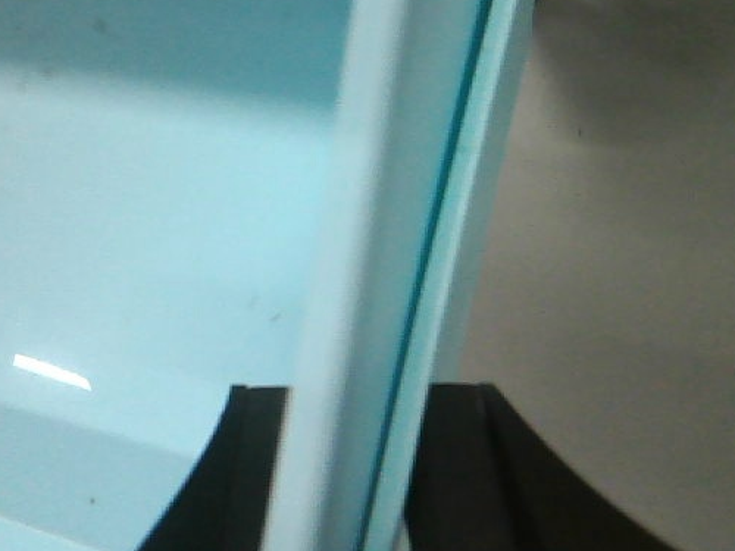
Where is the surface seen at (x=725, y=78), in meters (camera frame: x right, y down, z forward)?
(0.627, -0.346, 1.279)

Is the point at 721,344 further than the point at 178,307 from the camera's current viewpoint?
Yes

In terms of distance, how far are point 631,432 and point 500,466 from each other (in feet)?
3.46

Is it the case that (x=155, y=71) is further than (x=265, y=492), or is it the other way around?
(x=155, y=71)

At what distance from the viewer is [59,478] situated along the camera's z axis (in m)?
0.21

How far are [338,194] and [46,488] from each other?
171mm

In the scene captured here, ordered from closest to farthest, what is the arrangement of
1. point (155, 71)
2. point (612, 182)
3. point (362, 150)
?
point (362, 150) < point (155, 71) < point (612, 182)

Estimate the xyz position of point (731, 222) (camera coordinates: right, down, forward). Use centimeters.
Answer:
(65.2, -9.6, 132.2)

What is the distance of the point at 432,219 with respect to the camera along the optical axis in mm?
114

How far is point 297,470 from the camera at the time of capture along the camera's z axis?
0.08 metres

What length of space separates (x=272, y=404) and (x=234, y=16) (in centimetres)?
13.7

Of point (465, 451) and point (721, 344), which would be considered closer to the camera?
point (465, 451)

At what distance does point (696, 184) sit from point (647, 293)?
20.0 cm

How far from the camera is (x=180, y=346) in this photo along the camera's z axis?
0.21m

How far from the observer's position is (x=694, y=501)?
985 millimetres

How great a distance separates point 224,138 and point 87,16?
0.06 m

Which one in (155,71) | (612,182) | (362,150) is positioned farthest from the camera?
(612,182)

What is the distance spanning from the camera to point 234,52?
202mm

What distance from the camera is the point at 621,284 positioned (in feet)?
4.24

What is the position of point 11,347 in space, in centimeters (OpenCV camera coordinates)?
(-10.6, 2.1, 21.7)

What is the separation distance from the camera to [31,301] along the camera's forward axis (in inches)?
8.51

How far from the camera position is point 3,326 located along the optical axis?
21.8cm

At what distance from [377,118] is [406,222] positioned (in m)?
0.02
